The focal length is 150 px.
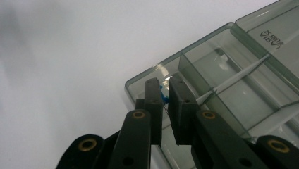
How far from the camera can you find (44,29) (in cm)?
23.3

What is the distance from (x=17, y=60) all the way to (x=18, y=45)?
0.082 ft

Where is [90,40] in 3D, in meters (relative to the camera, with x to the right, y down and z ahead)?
(-0.083, -0.063, 0.216)

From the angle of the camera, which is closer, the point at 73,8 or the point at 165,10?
the point at 165,10

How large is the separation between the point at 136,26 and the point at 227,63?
130 mm

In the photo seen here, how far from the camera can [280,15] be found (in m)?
0.19

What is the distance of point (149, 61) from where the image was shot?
195 millimetres

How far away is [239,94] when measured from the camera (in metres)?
0.17

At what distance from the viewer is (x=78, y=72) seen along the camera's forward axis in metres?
0.20

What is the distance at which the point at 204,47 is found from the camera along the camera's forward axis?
0.17 meters

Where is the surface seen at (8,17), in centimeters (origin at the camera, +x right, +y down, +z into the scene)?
(-23.0, -11.0, 25.0)

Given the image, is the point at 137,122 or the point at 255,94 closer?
the point at 137,122

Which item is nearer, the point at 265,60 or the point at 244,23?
the point at 265,60

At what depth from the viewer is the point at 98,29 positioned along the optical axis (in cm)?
22.3

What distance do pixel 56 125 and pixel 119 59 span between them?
10.9 cm

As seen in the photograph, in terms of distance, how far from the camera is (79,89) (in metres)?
0.19

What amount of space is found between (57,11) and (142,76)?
0.674 feet
